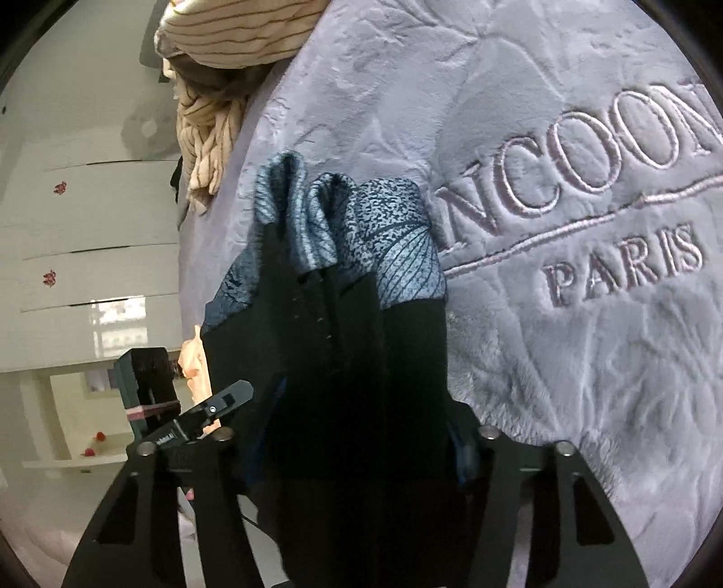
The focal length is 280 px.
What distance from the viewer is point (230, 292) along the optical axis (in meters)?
0.204

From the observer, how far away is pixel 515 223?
0.083m

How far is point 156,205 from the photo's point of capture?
1599 mm

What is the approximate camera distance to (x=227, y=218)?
0.340 metres

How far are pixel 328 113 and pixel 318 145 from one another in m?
0.022

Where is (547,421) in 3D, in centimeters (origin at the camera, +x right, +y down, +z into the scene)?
(6.7, 3.9, 7.3)

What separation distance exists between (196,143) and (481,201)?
0.554m

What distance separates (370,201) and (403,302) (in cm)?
4.4

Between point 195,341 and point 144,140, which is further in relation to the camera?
point 144,140

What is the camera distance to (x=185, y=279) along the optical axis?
0.790m

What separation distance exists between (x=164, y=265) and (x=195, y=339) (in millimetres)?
1427

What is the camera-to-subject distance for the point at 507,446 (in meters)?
0.065

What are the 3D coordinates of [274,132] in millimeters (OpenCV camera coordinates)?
(-73, -161, 210)

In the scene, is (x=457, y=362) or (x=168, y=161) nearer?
(x=457, y=362)

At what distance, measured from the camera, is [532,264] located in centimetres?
8.0

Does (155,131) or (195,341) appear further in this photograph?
(155,131)

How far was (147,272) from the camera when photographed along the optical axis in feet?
5.058

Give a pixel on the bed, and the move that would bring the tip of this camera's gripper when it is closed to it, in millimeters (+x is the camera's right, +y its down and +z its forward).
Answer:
(565, 362), offset (68, -19, -59)

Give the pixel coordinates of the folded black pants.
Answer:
[344, 362]
